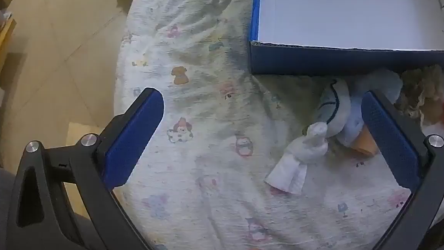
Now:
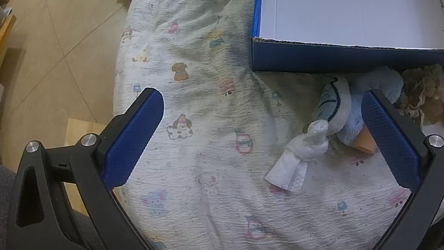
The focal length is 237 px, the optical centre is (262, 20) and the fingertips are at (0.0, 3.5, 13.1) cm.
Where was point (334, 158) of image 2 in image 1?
[334, 160]
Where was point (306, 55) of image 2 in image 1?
[305, 58]
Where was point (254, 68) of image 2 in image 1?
[253, 72]
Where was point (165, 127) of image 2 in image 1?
[165, 130]
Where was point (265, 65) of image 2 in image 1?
[264, 69]
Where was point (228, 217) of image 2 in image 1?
[229, 219]
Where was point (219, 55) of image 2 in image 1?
[218, 59]
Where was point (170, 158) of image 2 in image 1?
[171, 161]
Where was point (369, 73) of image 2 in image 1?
[368, 75]
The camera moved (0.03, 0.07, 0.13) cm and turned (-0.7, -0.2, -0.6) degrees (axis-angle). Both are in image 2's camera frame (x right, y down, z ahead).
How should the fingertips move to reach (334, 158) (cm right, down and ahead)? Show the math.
Same point in image 1: (334, 160)
Lens distortion: too large to triangulate
Depth by eye ≈ 21.2 cm
Right of the camera ≈ 7.6 cm
Down from the camera ≈ 14.7 cm
Offset = (right, down, depth) − fingertips = (7.6, 14.7, 21.2) − (0.0, 3.5, 13.1) = (7.6, 11.2, 8.1) cm
If I closed now, would that point be between the fingertips? no
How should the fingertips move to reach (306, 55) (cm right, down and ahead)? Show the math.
Same point in image 1: (305, 58)
Lens distortion: small
With the camera's turn undone = (305, 58) rotated by (0.7, 0.2, 0.6) degrees = (305, 56)
Shift in x = 305 − 306 = -1 px, too small to triangulate
Depth by eye ≈ 20.8 cm
Right of the camera = (x − centre x) × depth / focal length = (306 − 262) × 20.8 / 237 = 3.9 cm
Down from the camera = (y − centre y) × depth / focal length = (55 − 20) × 20.8 / 237 = 3.1 cm
Offset = (right, down, depth) − fingertips = (3.9, 3.1, 20.8) − (0.0, 3.5, 13.1) = (3.9, -0.4, 7.7) cm
If I closed now, would that point be between the fingertips? no
